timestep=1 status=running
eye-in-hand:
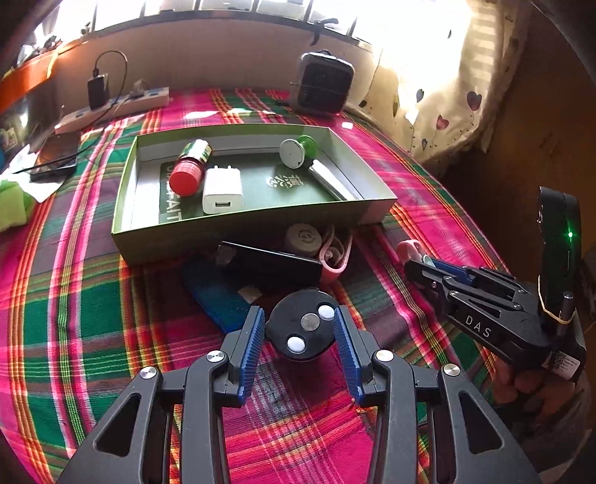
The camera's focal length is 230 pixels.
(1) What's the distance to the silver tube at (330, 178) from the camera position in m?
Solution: 0.236 m.
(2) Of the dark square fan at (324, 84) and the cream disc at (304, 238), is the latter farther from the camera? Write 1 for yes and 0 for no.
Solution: 0
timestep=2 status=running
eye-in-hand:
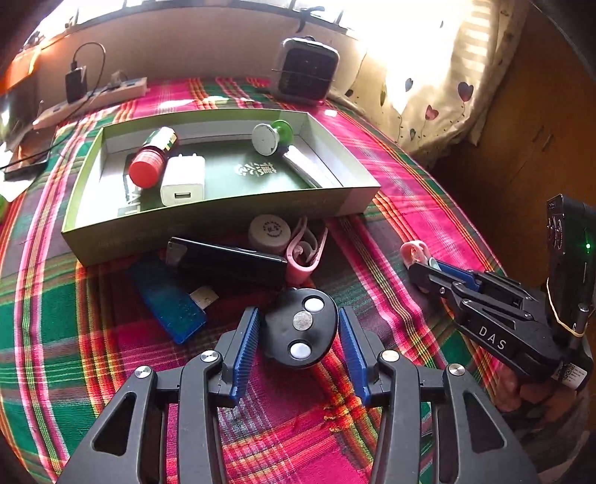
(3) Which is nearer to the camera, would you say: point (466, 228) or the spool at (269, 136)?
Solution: The spool at (269, 136).
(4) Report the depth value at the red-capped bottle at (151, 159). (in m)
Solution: 0.137 m.
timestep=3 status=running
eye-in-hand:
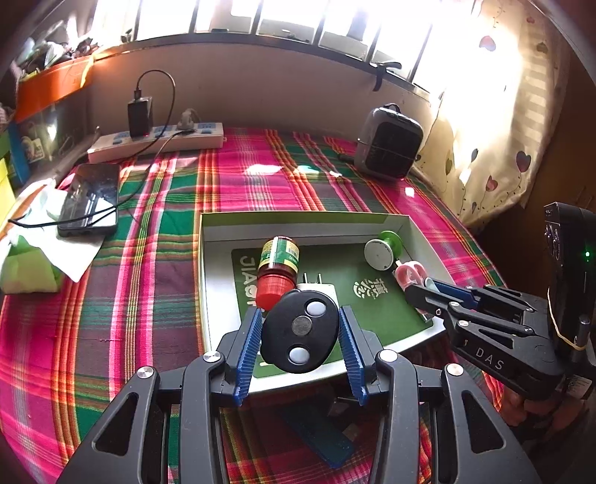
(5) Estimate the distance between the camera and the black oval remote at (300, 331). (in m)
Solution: 0.108 m.
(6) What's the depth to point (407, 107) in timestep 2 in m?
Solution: 0.483 m.
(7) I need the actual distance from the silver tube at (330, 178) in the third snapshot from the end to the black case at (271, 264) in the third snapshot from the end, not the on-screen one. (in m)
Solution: 0.140 m.
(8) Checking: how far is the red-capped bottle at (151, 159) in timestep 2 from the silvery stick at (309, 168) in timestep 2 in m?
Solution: 0.144 m.
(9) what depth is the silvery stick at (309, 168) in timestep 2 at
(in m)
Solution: 0.212 m.
